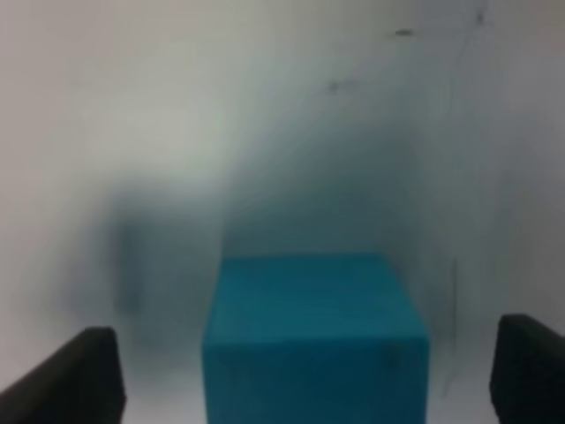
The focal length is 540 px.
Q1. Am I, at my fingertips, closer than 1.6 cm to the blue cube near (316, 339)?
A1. no

